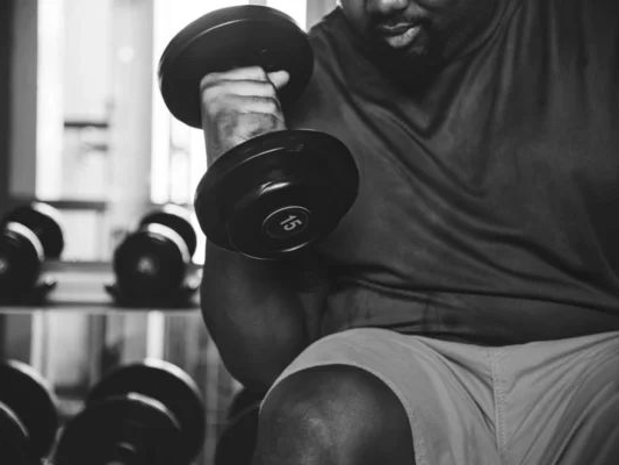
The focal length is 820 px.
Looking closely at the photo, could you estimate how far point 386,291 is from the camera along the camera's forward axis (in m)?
0.95

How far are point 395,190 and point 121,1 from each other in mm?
2849

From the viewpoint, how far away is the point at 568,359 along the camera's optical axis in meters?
0.87

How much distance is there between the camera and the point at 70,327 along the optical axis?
118 inches

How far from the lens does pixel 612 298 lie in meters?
0.91

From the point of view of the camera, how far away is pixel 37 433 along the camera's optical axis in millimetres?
2290

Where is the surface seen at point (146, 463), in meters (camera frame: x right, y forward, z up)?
(-0.40, 2.03, -0.57)

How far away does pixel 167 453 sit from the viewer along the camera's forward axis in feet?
6.73

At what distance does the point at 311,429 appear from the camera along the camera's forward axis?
696 millimetres

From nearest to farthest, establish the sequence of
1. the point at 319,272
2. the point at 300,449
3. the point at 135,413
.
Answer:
the point at 300,449, the point at 319,272, the point at 135,413

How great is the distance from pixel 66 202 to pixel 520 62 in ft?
9.90

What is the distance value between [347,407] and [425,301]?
251mm

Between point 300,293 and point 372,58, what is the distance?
29 cm

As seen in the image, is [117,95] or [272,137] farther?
[117,95]

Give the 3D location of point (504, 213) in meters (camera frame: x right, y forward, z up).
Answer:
(0.22, 0.91, 0.02)

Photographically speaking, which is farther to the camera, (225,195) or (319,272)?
(319,272)

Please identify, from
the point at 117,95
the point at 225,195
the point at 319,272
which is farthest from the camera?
the point at 117,95

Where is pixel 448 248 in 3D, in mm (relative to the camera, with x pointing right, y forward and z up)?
(156, 922, -18)

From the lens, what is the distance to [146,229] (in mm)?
2606

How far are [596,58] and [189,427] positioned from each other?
5.65 ft

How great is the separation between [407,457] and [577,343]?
26cm

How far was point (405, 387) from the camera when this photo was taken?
30.0 inches

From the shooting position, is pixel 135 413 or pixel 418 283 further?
pixel 135 413
